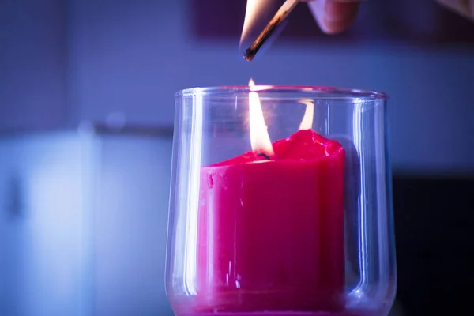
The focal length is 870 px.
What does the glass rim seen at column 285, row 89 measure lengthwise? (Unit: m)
0.080 m
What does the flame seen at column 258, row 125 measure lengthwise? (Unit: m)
0.029 m
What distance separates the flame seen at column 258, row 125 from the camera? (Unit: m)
0.335 m
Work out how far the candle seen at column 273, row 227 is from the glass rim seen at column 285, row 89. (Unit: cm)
5.2 cm
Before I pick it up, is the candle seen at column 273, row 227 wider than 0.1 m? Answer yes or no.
No
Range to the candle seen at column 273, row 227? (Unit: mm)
316 mm
